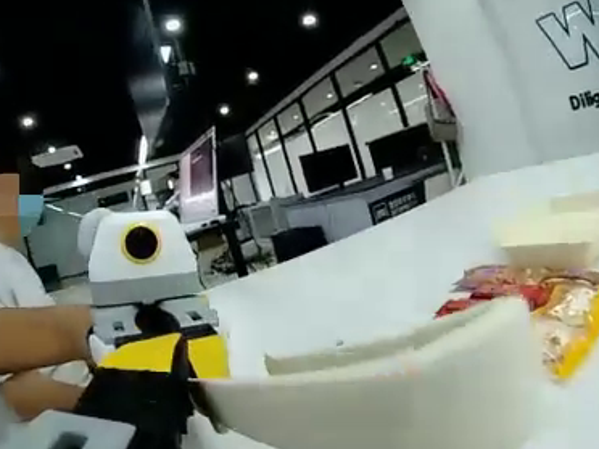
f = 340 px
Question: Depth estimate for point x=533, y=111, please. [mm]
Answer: About 2111 millimetres.

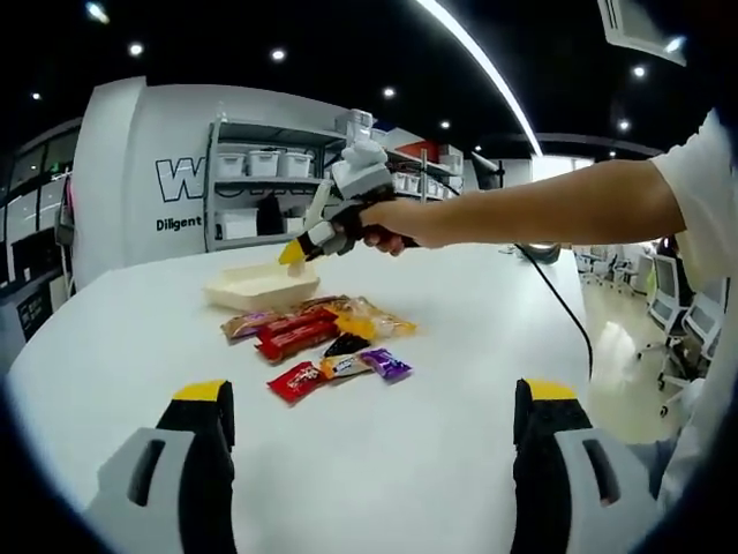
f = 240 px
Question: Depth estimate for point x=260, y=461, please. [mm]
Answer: About 101 millimetres.

